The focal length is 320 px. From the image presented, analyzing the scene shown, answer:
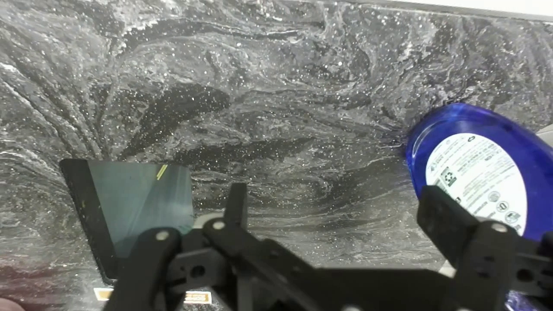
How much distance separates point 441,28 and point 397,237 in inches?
11.11

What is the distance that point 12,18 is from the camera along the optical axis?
268 millimetres

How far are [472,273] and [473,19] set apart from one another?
0.264 m

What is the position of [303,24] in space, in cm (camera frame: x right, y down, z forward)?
(2.3, -11.3, 27.1)

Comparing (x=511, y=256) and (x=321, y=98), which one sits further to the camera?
(x=321, y=98)

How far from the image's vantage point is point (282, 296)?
0.081m

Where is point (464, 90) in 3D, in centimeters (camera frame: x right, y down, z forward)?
(18.5, -6.5, 31.1)

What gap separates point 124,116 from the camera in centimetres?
32.5

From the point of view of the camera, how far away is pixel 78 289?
51.3cm

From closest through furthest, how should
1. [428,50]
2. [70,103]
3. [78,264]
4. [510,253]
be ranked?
1. [510,253]
2. [428,50]
3. [70,103]
4. [78,264]

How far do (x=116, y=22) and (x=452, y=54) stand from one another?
0.976 feet

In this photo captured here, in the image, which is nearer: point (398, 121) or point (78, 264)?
point (398, 121)

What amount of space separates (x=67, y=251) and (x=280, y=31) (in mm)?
431

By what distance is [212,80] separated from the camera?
0.301m

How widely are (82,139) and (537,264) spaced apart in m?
0.383

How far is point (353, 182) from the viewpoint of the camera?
382mm

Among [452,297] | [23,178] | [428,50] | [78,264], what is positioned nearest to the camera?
[452,297]

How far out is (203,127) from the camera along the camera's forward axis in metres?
0.333

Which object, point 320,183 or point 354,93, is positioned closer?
point 354,93

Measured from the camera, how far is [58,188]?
385 millimetres

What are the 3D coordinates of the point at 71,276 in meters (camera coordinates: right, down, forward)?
(-0.317, 0.185, 0.492)

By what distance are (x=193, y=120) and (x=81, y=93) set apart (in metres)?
0.109

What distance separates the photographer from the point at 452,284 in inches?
3.08
